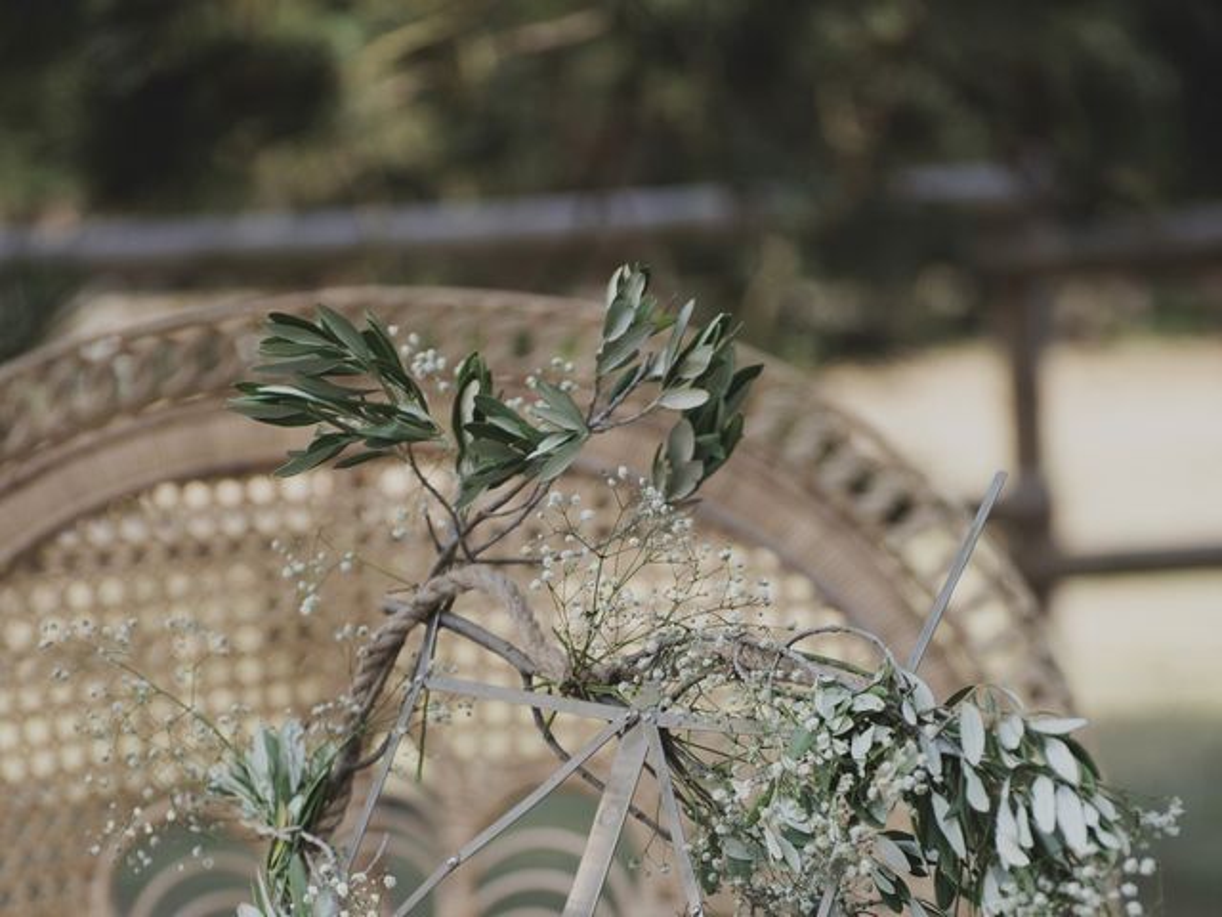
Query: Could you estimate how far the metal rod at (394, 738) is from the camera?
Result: The camera is 1.63 meters from the metal rod at (394, 738).
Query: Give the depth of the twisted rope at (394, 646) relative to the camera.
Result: It's about 1.71 meters away.
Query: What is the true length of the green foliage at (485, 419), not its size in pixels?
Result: 0.30 meters or so.
